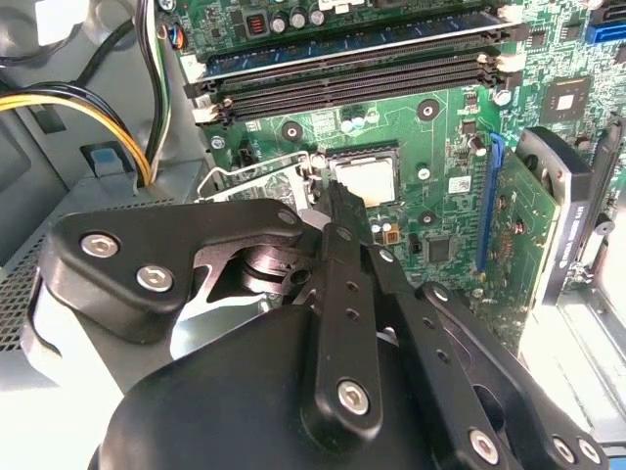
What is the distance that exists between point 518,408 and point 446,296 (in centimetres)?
4.0

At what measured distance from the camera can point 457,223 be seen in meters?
0.259

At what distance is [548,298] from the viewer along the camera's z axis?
19.9cm

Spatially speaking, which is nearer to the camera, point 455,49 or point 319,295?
point 319,295

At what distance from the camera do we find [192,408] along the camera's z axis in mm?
58

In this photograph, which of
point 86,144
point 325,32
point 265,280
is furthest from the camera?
point 86,144

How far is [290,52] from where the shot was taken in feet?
0.574

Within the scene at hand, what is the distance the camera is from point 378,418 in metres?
0.064

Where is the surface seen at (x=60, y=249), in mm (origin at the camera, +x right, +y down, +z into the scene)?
(-45, 3, 69)

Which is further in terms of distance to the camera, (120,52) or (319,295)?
(120,52)

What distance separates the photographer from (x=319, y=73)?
20.0cm

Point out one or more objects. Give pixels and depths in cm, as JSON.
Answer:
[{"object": "cpu", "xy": [367, 179], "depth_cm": 23.0}]

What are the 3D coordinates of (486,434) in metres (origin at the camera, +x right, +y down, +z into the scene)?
(0.032, 0.037, 0.070)

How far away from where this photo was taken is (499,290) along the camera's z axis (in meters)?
0.244

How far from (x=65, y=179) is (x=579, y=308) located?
371mm

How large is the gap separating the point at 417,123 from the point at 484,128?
0.038m

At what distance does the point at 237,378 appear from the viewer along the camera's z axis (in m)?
0.066
